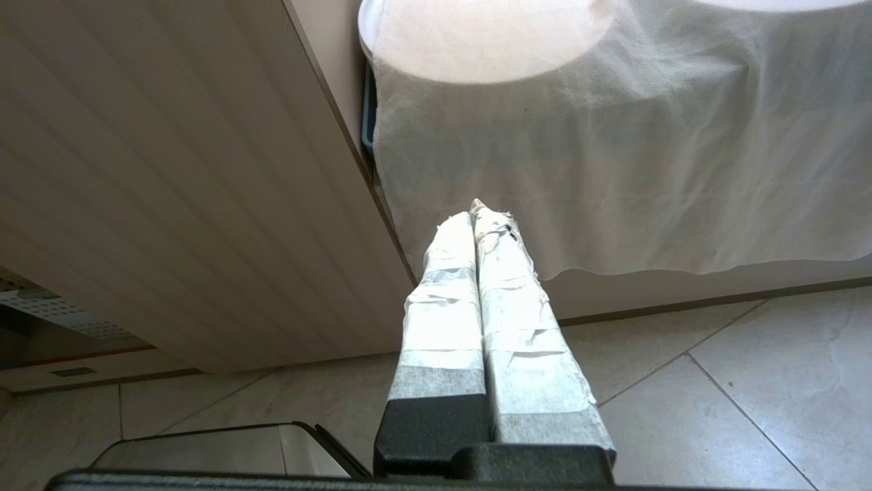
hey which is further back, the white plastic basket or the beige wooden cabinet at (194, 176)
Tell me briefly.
The white plastic basket is farther.
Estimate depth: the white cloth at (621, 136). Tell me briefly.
I'd estimate 370 mm.
